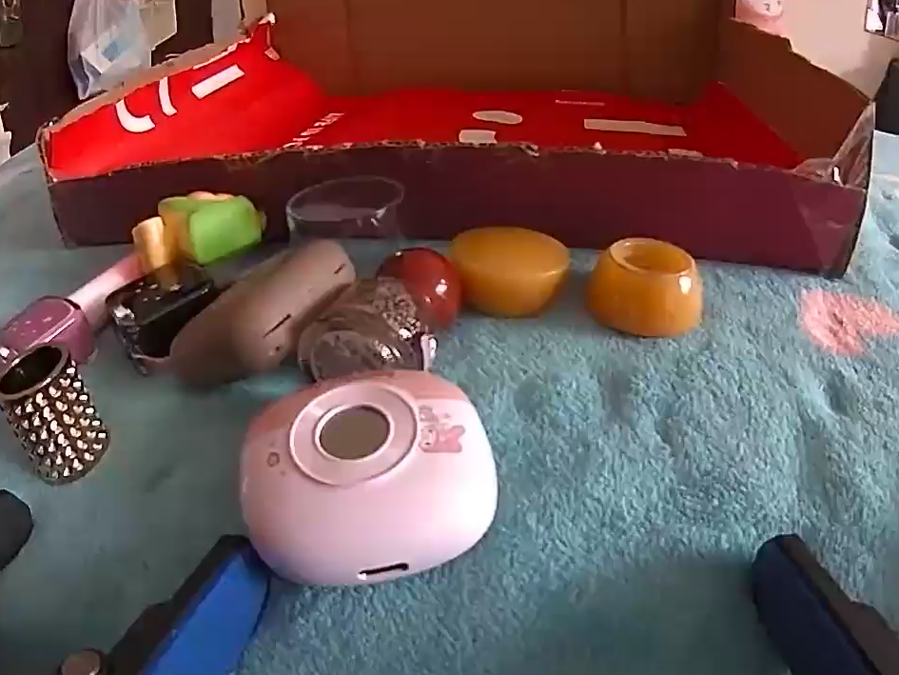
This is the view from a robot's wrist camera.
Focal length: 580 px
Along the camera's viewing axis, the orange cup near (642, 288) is 7 in out.
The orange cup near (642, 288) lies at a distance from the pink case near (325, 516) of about 4 in.
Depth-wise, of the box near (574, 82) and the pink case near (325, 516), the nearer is the pink case.
